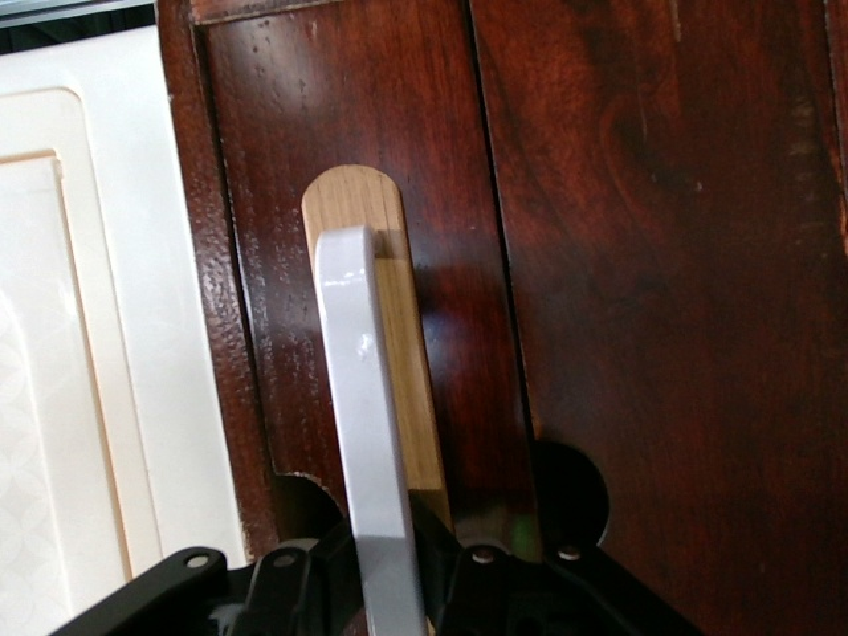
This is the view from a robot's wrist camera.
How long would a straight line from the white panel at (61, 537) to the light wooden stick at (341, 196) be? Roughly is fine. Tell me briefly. My estimate is 148 millimeters.
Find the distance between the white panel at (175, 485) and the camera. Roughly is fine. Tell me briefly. About 166 millimeters.
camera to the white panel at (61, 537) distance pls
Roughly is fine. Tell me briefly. Roughly 171 millimeters from the viewpoint.
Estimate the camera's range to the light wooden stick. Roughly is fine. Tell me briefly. I'd estimate 150 millimeters.
